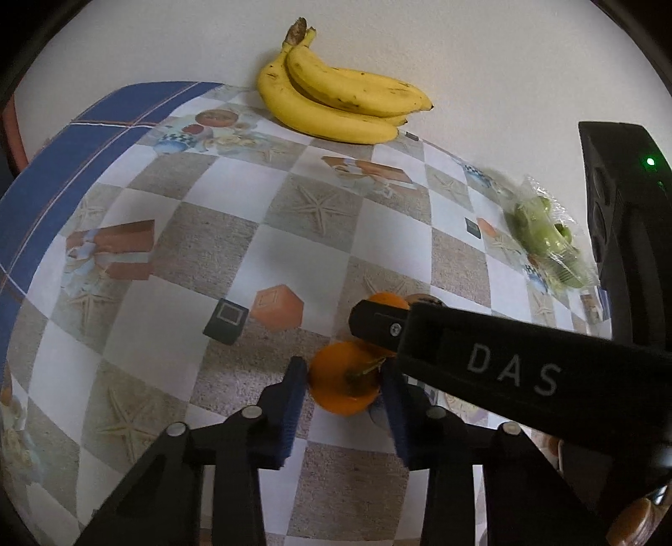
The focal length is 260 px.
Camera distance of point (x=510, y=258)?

25cm

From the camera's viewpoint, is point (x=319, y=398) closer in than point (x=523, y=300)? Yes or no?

yes

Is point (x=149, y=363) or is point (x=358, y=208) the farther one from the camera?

point (x=358, y=208)

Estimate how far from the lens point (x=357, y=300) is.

17cm

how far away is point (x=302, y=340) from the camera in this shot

15cm

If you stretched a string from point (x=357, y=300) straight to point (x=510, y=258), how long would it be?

20cm

